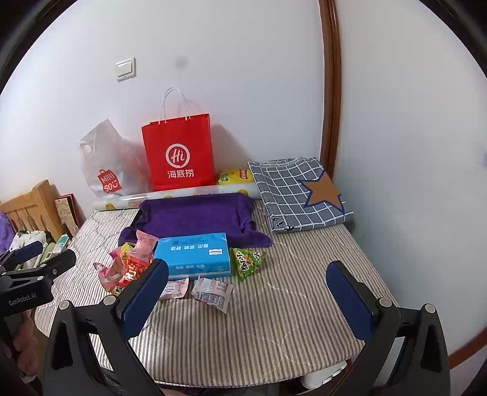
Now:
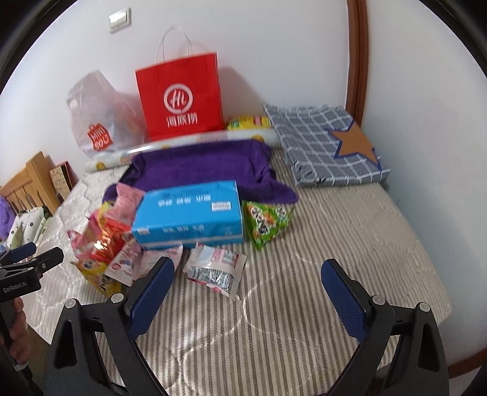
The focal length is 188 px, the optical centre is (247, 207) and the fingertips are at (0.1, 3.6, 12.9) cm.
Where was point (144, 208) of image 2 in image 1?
[159, 251]
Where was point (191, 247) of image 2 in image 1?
[194, 279]
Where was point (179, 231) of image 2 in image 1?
[187, 268]
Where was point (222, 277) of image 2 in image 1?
[217, 298]
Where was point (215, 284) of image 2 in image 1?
[212, 303]
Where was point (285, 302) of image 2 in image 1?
[259, 315]
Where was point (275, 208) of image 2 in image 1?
[253, 252]
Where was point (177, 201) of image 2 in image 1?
[184, 247]
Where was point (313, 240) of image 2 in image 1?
[281, 274]
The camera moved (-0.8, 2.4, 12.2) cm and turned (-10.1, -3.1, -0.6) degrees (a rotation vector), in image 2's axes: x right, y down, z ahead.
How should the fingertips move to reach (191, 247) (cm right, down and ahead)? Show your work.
In image 1: (194, 279)
Lens distortion: too large to triangulate
Depth ≈ 26.4 cm
Right of the camera ≈ -8.3 cm
Down from the camera ≈ 5.9 cm
From the fingertips = (right, down, depth) − fingertips = (-8.3, 5.9, 26.4) − (0.1, 3.6, 12.9) = (-8.4, 2.3, 13.5) cm
Between the fingers? no
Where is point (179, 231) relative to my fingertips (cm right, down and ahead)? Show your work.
In image 1: (187, 268)
Lens distortion: too large to triangulate
Depth ≈ 23.5 cm
Right of the camera ≈ -9.0 cm
Down from the camera ≈ 3.1 cm
From the fingertips = (right, down, depth) − fingertips = (-9.0, 3.1, 23.5) − (0.1, 3.6, 12.9) = (-9.1, -0.5, 10.6) cm
Between the fingers? no
